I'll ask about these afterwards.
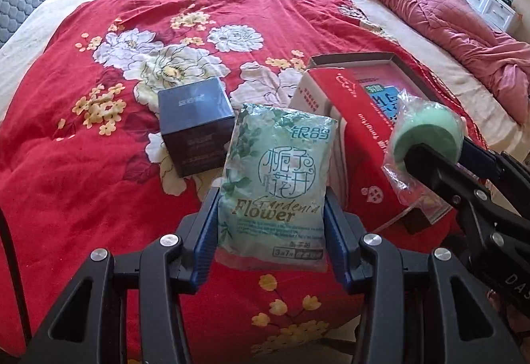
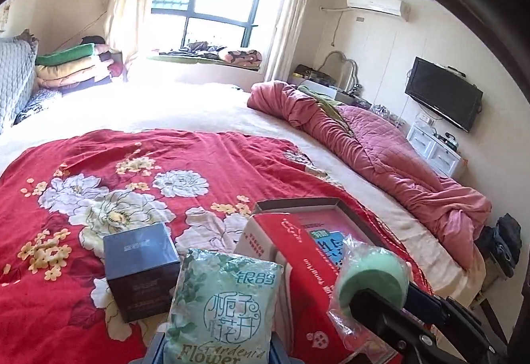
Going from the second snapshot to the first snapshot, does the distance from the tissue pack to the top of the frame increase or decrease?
decrease
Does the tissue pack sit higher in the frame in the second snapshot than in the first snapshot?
no
